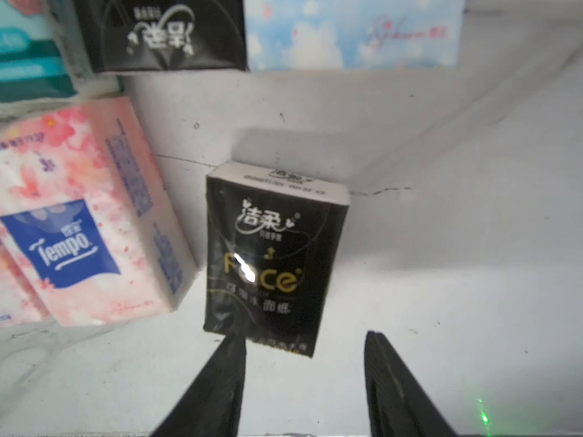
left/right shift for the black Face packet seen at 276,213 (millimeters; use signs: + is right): -10
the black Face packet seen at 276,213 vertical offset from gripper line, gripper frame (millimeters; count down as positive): -44
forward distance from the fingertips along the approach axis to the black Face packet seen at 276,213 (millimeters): 12
